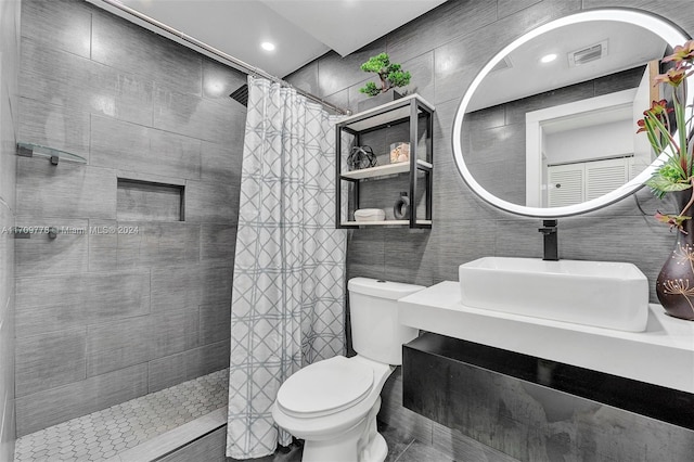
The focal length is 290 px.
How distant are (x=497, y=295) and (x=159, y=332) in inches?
79.0

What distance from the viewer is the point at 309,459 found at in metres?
1.25

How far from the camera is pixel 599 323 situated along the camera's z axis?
83 centimetres

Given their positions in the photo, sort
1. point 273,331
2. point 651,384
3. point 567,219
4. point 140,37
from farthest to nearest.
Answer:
point 140,37
point 273,331
point 567,219
point 651,384

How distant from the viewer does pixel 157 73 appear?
1936 mm

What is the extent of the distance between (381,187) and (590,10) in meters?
1.20

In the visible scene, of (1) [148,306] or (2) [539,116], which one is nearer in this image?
(2) [539,116]

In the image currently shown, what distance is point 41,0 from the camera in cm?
152

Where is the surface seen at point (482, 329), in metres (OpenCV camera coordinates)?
(0.44, 0.32, 0.95)

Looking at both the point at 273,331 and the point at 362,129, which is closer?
the point at 273,331

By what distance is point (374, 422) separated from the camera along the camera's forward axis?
1581mm

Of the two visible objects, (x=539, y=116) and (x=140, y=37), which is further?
(x=140, y=37)

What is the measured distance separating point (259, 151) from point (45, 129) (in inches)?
43.5

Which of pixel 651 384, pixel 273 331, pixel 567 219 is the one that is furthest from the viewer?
pixel 273 331

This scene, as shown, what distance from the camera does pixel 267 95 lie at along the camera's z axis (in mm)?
1579

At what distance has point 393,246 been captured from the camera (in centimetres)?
177

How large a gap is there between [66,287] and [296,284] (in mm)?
1224

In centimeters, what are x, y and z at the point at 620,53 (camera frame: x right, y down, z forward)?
(107, -69, 115)

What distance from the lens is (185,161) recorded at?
2.06 m

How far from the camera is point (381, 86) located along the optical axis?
69.4 inches

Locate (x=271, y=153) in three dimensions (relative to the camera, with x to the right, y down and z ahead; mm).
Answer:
(-407, -418, 1591)

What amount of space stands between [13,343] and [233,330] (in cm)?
91

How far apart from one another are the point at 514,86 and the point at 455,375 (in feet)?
4.28
